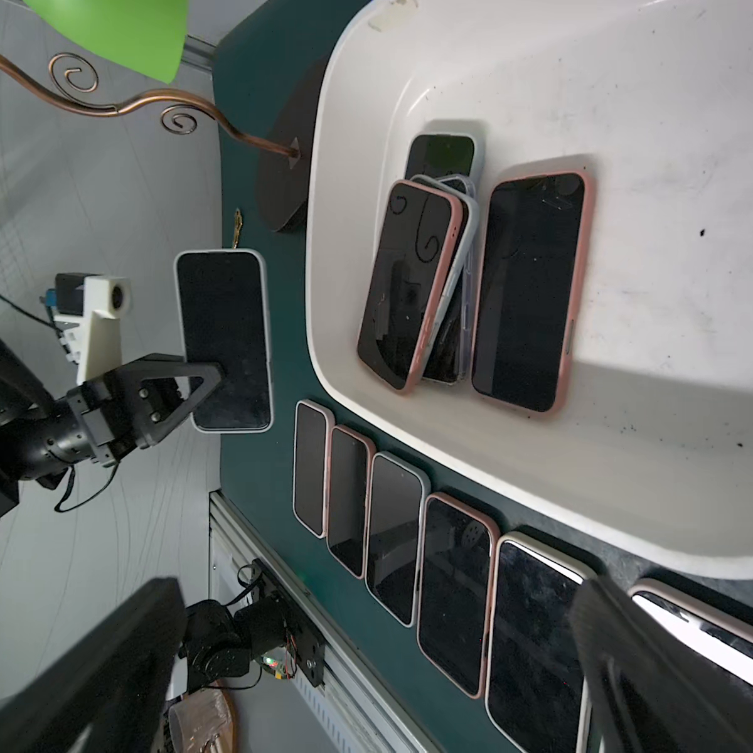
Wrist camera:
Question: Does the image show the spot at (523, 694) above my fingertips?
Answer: no

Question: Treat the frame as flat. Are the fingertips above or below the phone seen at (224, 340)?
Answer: below

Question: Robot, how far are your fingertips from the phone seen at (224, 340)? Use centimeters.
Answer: 29.0 centimeters

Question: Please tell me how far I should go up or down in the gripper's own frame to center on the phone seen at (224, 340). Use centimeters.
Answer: 4.9 centimeters down

